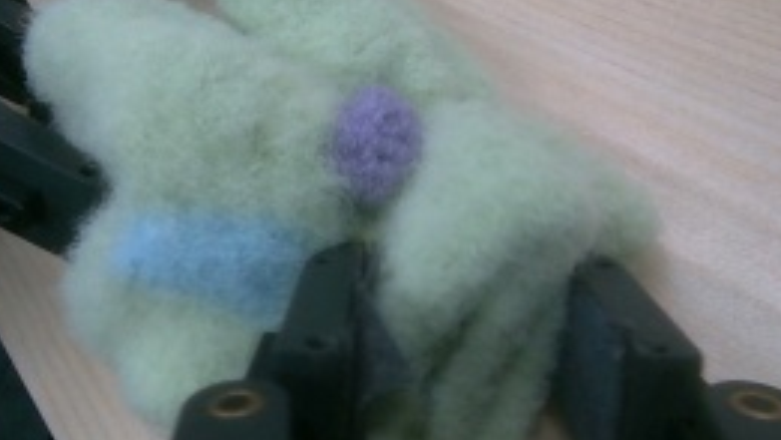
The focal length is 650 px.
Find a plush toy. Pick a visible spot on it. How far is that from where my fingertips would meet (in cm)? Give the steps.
Where the fingertips would meet: at (448, 292), depth ~ 11.2 cm
Plush toy: at (336, 181), depth ~ 9.4 cm
Ahead = object depth - fingertip depth = 9.4 - 11.2 = -1.8 cm
Right of the fingertips ~ -1.7 cm
Down from the fingertips ~ -1.7 cm
Distance = sqrt(ahead**2 + right**2 + down**2) = sqrt((-1.8)**2 + (-1.7)**2 + (-1.7)**2) = 3.0 cm
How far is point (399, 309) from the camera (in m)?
0.086
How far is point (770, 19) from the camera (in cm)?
11.7
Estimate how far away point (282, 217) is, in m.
0.094
